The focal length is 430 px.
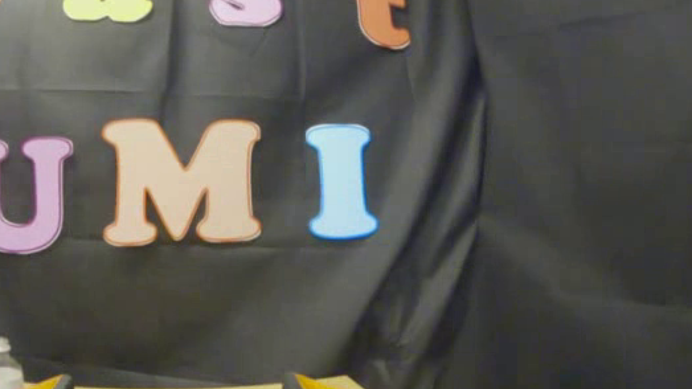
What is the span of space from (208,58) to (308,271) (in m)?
0.64

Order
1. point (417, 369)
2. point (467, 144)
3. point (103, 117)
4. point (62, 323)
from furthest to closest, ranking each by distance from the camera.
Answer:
point (467, 144) > point (417, 369) > point (103, 117) > point (62, 323)

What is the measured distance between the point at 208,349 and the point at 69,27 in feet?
3.27

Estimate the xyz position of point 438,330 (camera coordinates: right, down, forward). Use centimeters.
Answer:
(26.6, 38.9, 107.6)

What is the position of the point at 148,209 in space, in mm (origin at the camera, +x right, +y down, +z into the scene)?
(-430, 37, 881)

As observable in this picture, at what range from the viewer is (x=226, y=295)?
0.91 m

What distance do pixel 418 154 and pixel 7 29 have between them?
1.16 meters

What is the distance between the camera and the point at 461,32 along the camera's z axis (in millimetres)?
1256

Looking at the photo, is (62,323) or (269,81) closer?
(62,323)

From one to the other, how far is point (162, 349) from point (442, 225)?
2.518 feet

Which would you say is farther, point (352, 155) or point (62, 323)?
point (352, 155)

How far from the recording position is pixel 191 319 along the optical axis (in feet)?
2.87

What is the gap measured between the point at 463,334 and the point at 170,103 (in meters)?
1.02

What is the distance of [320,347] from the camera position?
0.93m

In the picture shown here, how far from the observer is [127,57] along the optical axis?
0.92 m

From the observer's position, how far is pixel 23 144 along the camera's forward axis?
0.80 meters

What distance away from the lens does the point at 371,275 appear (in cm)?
100.6

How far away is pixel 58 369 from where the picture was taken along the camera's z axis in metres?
0.76

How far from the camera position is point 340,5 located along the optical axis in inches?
45.92

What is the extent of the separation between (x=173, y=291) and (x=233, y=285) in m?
0.13

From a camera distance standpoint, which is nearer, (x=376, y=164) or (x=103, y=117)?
(x=103, y=117)

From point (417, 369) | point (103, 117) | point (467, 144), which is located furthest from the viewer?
point (467, 144)

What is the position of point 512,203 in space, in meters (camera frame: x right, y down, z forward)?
(0.454, 0.020, 1.097)
